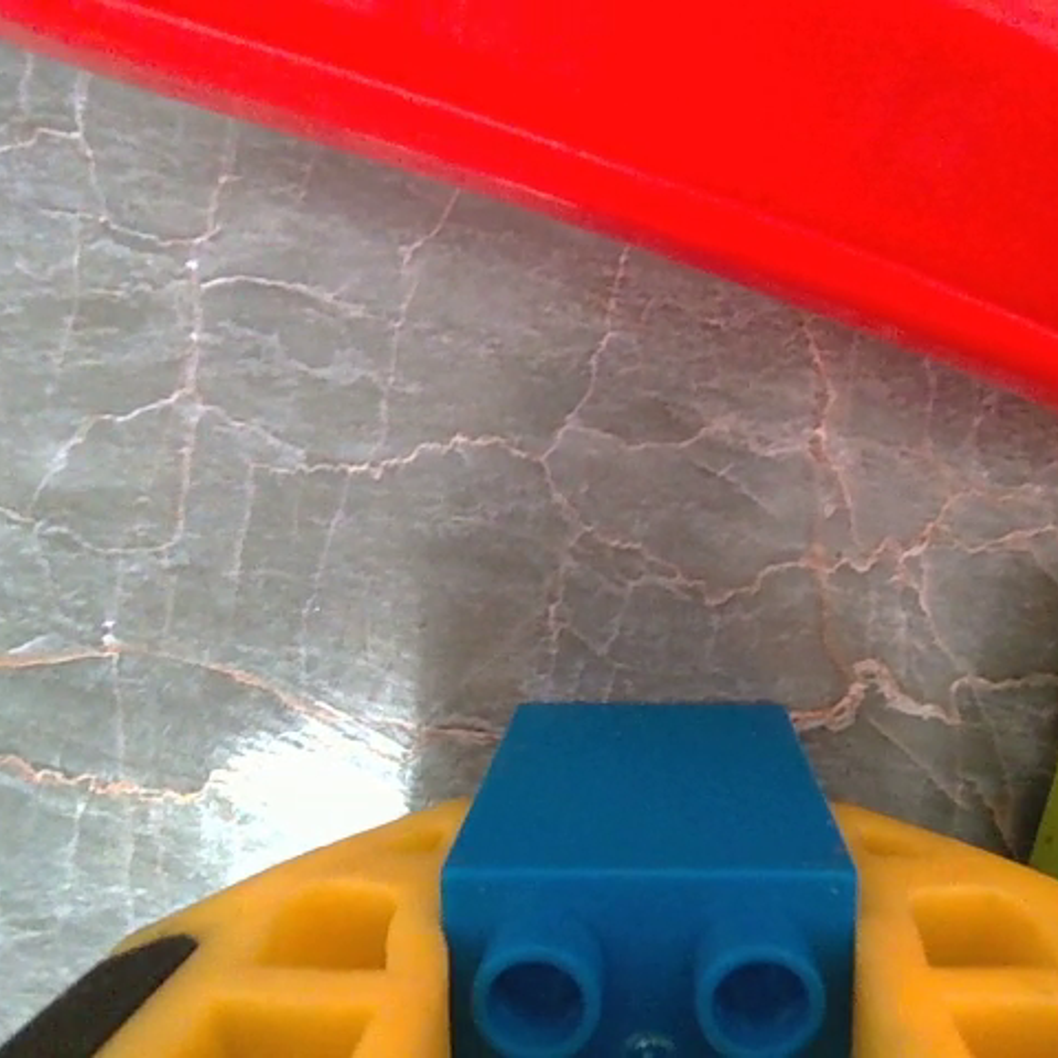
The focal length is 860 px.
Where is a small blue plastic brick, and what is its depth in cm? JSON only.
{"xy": [646, 882], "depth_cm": 6.5}
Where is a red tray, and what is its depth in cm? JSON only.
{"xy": [1043, 188], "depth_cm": 5.7}
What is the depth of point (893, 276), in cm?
6.5
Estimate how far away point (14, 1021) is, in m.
0.105
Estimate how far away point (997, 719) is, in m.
0.104
